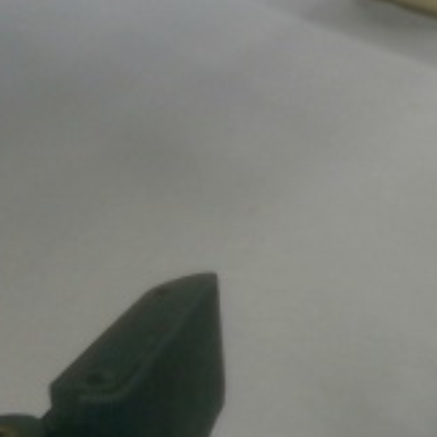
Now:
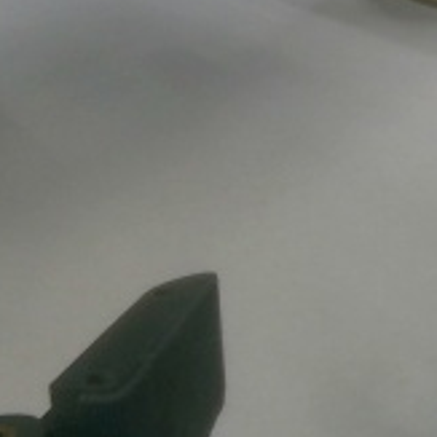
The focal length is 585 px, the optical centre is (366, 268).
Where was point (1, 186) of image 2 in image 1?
out of view
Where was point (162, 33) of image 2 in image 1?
[153, 39]
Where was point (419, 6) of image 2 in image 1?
[409, 14]
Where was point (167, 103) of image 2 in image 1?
[159, 109]
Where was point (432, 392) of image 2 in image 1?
[424, 398]
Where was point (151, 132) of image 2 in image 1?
[143, 139]
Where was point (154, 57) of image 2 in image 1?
[145, 63]
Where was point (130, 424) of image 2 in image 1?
on the gripper
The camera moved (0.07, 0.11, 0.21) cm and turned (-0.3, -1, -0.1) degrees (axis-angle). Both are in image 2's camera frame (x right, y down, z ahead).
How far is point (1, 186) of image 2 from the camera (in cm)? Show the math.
Match in image 1: out of view, so can't triangulate
Depth: about 22.2 cm
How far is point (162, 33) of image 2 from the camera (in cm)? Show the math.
Match in image 1: (153, 39)
Lens distortion: small
With the camera's turn undone = (153, 39) rotated by (0.3, 1, 0.1) degrees = (164, 37)
Shift in y = 37 - 33 = 4 px, too small to triangulate
Depth: about 28.8 cm
